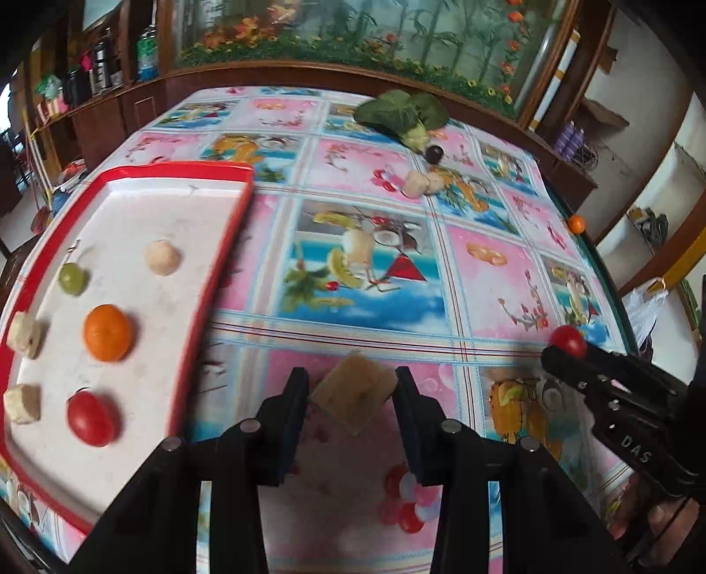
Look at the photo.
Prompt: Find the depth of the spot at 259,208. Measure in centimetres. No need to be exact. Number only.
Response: 22

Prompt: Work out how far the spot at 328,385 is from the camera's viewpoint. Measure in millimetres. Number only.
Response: 98

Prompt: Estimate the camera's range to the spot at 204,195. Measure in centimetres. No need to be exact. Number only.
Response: 22

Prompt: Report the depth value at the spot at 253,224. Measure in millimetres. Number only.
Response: 208

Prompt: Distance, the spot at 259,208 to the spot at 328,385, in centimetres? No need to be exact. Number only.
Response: 18

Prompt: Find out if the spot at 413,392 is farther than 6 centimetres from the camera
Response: yes

